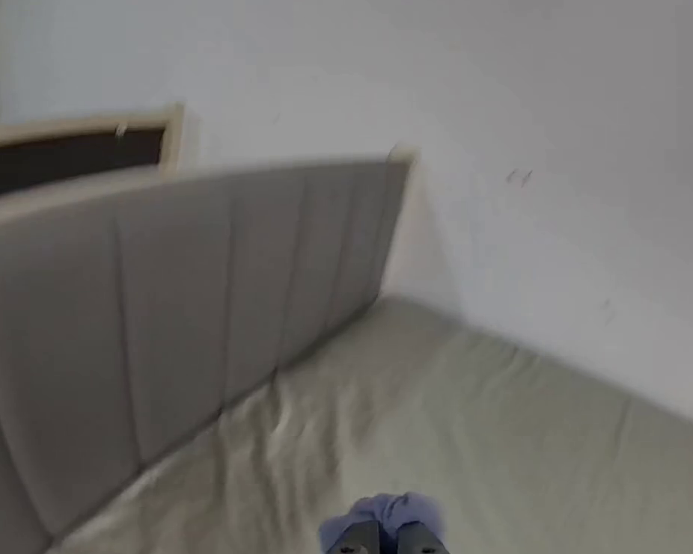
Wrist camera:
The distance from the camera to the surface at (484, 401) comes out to 77.1 cm.
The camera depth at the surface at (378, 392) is 74.0 cm.
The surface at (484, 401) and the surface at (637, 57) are 84.9 cm apart.
